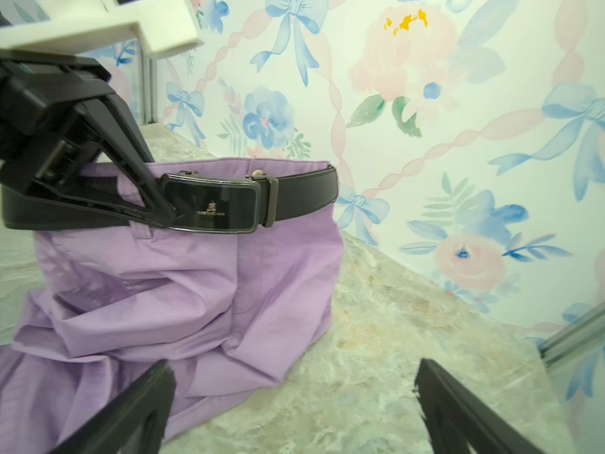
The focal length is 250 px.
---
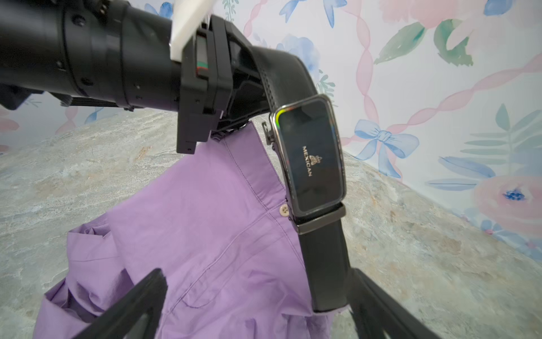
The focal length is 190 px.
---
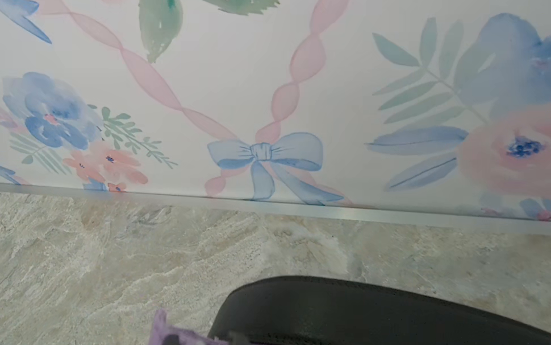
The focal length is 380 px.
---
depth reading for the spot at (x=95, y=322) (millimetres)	458
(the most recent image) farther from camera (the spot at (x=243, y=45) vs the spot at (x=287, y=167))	spot at (x=287, y=167)
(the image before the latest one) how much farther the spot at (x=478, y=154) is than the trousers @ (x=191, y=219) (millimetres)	156
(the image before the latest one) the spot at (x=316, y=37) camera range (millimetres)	482
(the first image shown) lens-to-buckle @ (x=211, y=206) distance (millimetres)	186
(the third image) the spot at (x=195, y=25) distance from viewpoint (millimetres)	358
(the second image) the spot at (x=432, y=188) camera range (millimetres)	476
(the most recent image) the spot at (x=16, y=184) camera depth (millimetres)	642
